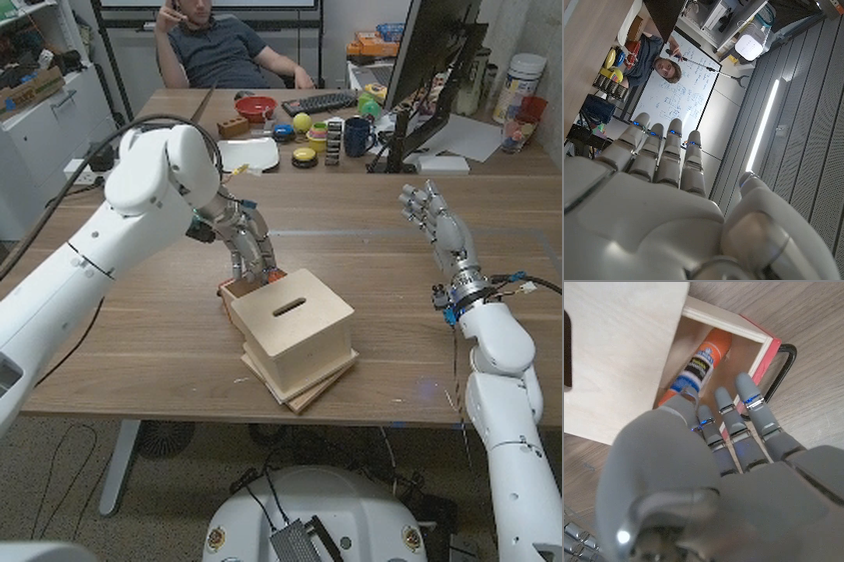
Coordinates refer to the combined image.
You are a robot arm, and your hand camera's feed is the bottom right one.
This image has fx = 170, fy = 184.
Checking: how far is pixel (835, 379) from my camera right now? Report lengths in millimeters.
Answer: Its depth is about 252 mm.
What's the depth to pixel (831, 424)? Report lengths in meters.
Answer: It's roughly 0.286 m from the lens.
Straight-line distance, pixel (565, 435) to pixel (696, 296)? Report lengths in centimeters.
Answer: It comes to 36.9 cm.
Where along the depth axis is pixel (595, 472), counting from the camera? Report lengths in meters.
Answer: About 0.404 m.
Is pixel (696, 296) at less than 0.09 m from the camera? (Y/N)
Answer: N
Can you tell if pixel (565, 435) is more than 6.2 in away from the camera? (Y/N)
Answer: Y
